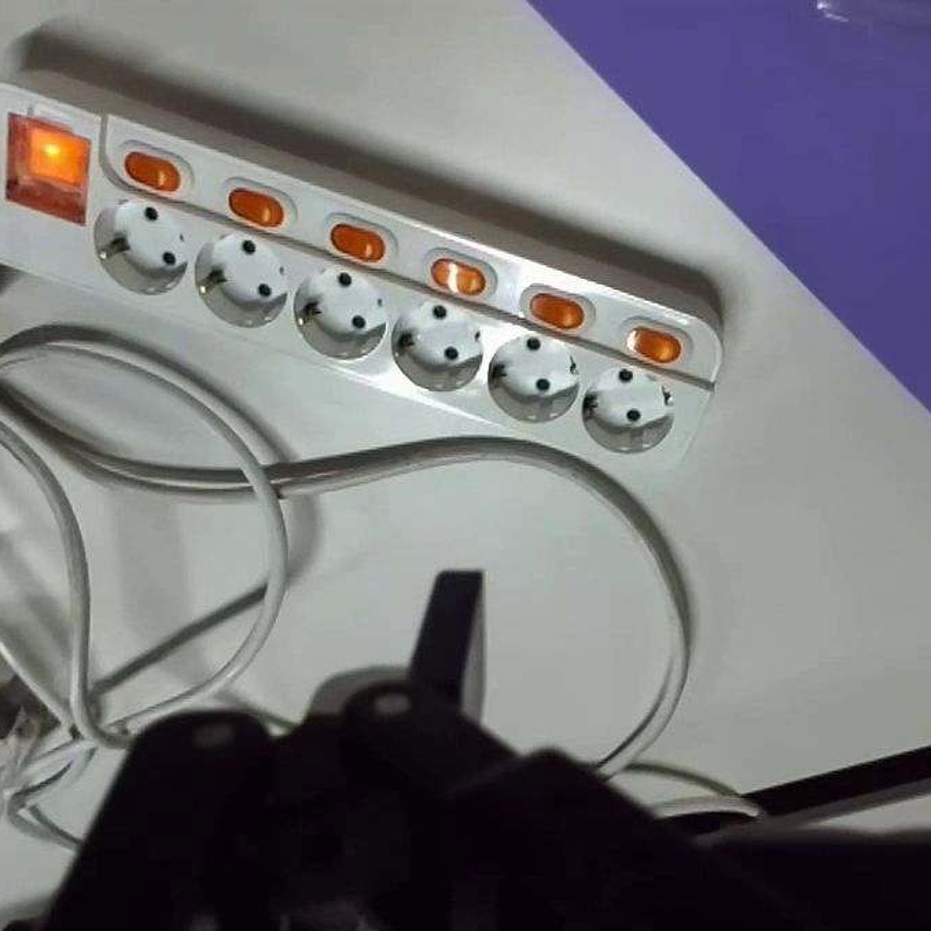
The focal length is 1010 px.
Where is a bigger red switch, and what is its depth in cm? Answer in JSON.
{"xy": [48, 168], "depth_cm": 39.3}
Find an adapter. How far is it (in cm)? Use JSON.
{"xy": [300, 253], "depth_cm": 40.4}
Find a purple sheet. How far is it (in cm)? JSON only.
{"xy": [924, 273], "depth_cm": 43.2}
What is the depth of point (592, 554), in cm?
51.3
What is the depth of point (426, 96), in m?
0.413
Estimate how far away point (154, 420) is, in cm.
48.5
